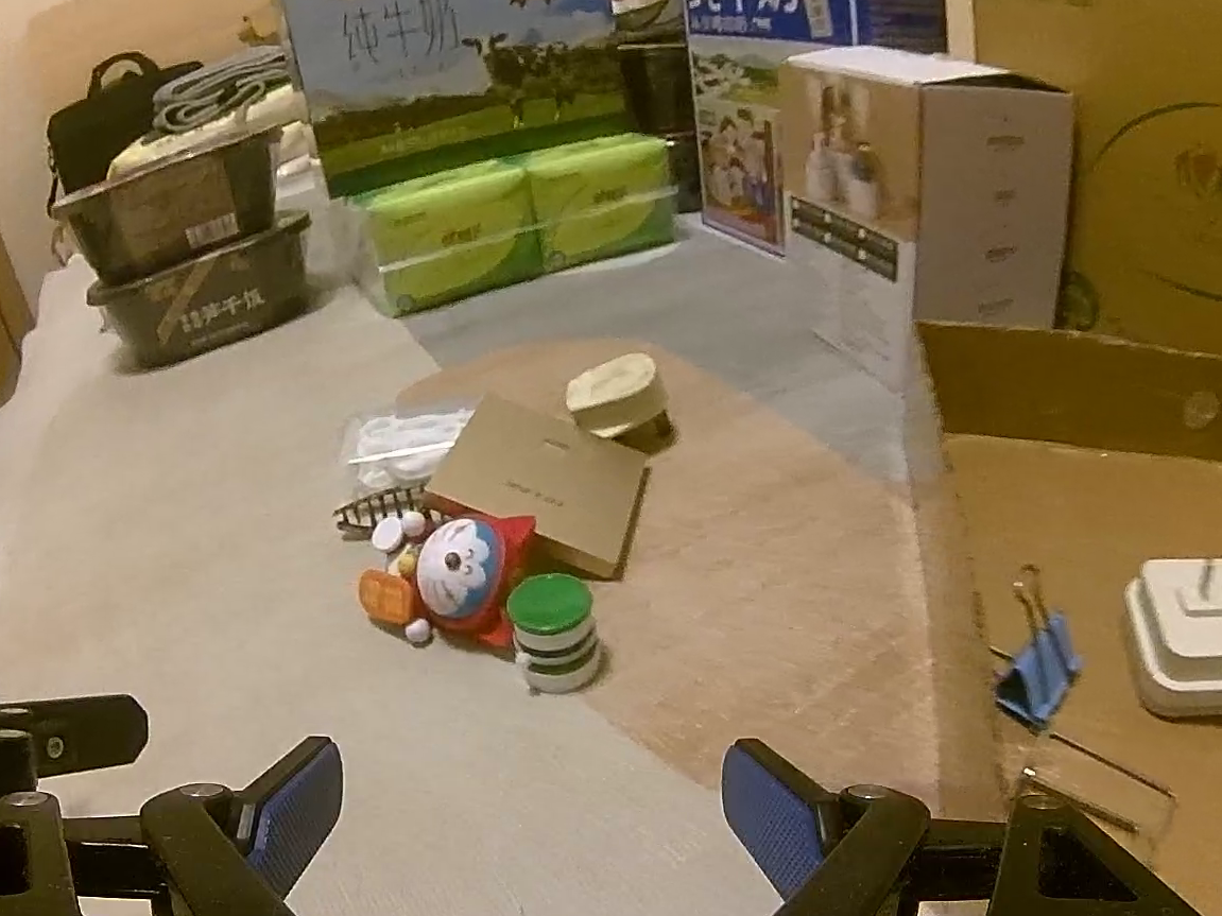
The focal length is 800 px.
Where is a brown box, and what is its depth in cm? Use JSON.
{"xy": [519, 462], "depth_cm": 35.3}
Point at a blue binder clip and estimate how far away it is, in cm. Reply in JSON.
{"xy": [1032, 691], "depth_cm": 23.0}
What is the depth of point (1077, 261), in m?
0.377
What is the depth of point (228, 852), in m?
0.076
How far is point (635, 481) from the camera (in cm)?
36.7
